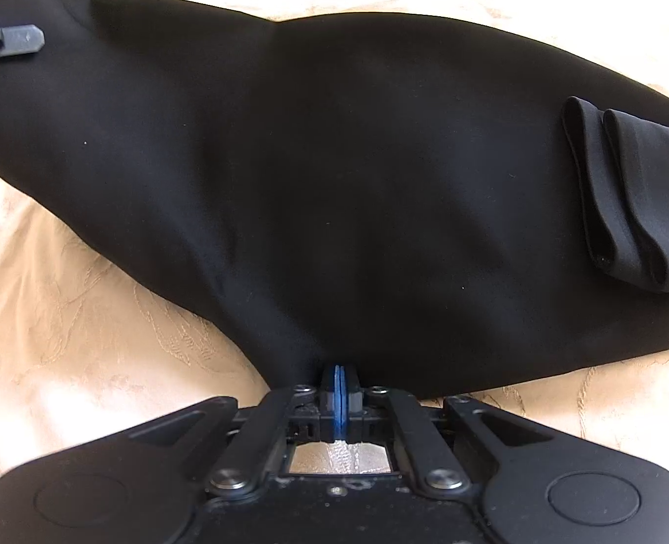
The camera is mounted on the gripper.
Q1. Point (214, 501) and point (421, 371): how much farther off is the second one? In centimeters, please.
A1. Approximately 7.7 centimeters.

Q2. Determine whether point (188, 161) is positioned at a distance of less than 7 centimeters from the camera.
A2. Nope

Q3. How far from the camera would you say the black pants at (329, 182) is? In centimeters, please.
A3. Estimated at 13.5 centimeters.

Q4. If I drew a straight line from the cream bedspread at (58, 316) to the black pants at (329, 182), how long would it be? In centimeters, please.
A4. Straight line: 15.3 centimeters.

Q5. So how far is point (577, 59) from point (290, 333)? In centimeters, please.
A5. Straight line: 19.4 centimeters.

